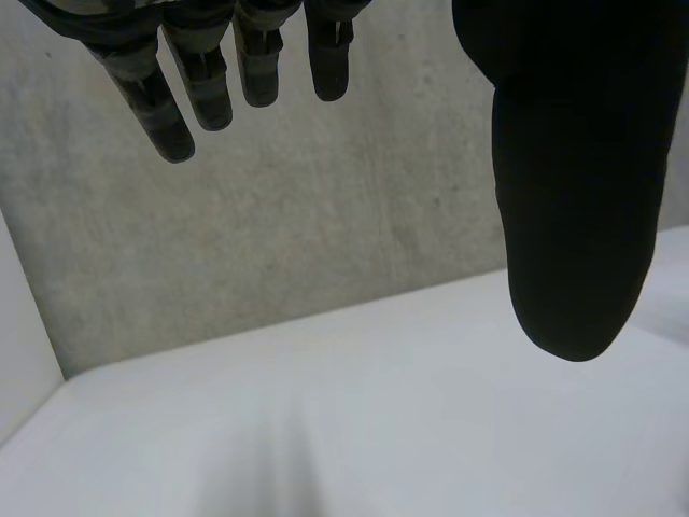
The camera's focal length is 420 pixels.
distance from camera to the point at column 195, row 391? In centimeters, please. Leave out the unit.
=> 54.4
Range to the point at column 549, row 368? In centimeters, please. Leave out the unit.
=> 44.6
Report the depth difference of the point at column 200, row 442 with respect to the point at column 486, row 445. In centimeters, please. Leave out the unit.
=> 7.5
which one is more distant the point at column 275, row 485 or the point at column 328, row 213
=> point at column 328, row 213
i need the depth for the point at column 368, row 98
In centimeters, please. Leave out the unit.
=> 68.6
